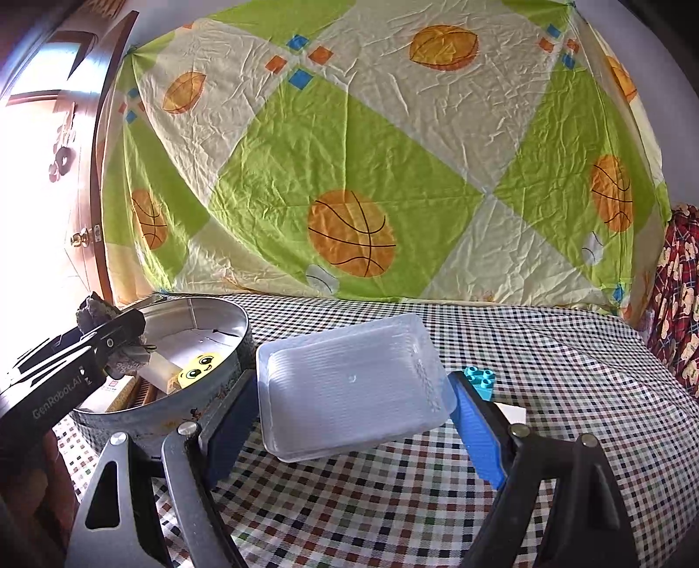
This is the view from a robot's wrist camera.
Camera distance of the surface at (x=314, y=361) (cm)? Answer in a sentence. Its depth is about 11.3 centimeters.
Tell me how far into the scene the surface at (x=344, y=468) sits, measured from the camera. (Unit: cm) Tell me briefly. Roughly 17.7 centimeters from the viewpoint.
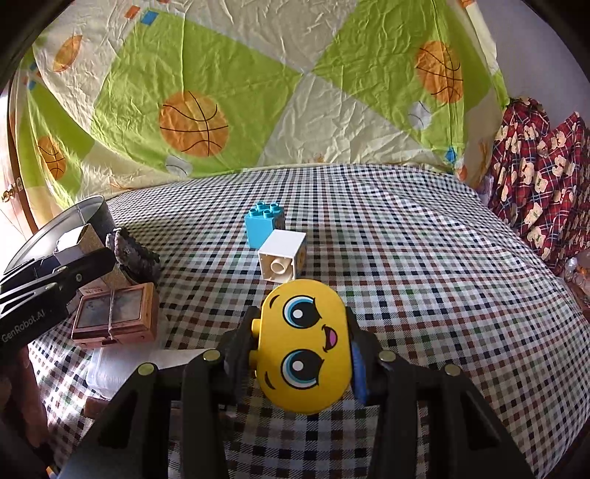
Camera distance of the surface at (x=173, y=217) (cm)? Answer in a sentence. Its depth is about 32.1 centimeters.
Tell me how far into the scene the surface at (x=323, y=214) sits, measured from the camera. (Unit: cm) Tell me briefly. Roughly 29.9 centimeters from the viewpoint.
